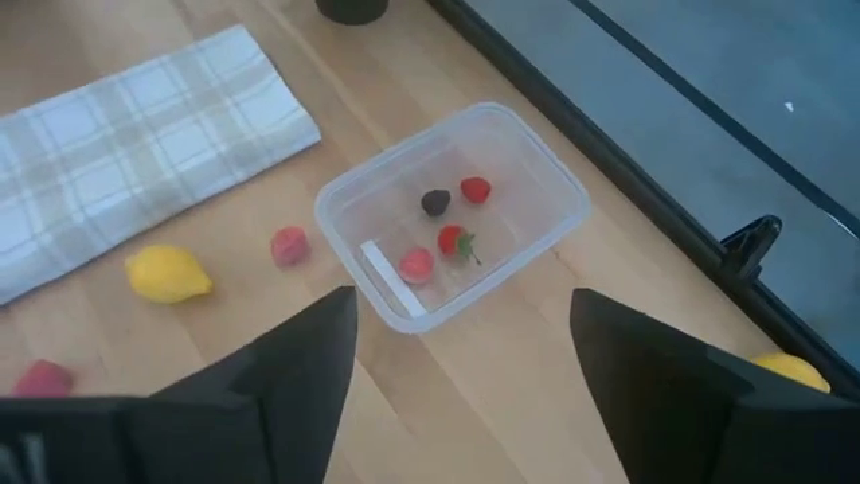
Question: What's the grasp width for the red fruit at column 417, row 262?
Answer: 3.0 centimeters

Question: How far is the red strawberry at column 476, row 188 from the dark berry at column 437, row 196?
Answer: 3.7 centimeters

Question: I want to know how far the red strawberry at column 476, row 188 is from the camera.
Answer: 39.1 centimeters

